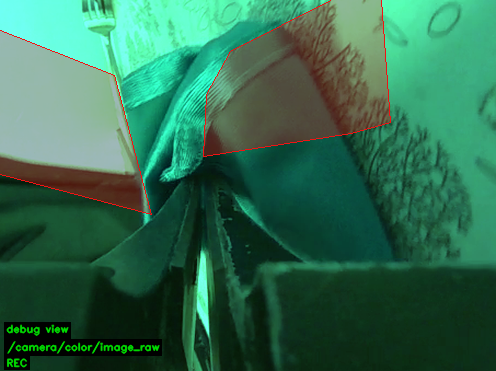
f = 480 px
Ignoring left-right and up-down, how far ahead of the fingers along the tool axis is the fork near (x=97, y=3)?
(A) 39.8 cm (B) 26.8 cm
B

